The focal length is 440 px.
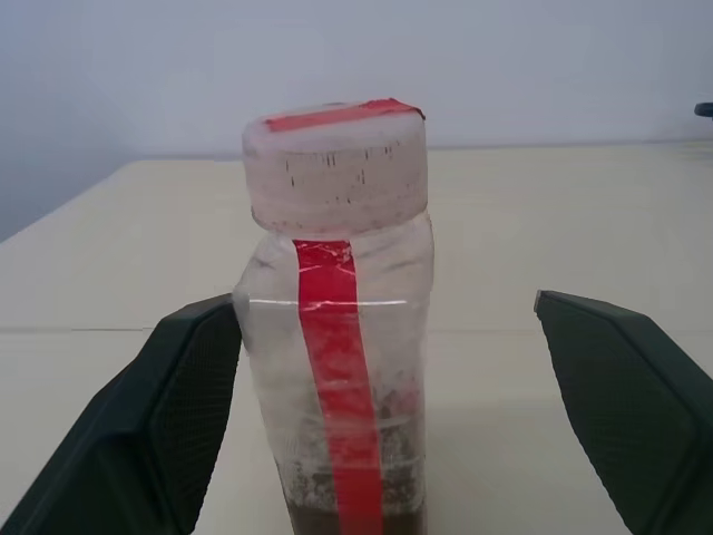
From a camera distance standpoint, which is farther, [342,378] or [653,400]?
[342,378]

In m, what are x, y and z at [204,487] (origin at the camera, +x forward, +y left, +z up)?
(0.072, 0.025, -0.036)

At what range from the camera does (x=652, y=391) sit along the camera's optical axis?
0.209 feet

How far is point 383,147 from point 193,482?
61mm

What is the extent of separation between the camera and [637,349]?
0.221ft

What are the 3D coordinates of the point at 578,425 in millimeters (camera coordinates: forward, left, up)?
(85, -43, -30)

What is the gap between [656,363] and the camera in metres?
0.064

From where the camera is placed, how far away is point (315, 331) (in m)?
0.081

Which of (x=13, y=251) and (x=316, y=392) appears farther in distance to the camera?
(x=13, y=251)

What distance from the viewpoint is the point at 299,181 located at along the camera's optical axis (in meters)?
0.073

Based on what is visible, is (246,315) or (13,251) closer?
(246,315)

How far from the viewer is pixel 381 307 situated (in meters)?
0.079

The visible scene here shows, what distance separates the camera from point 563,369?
9.1 cm

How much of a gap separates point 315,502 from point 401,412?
0.035 m

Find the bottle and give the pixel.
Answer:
[337, 323]

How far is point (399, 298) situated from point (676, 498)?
1.94 inches

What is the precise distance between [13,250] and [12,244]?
0.017m

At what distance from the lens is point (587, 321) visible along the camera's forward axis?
0.080 meters
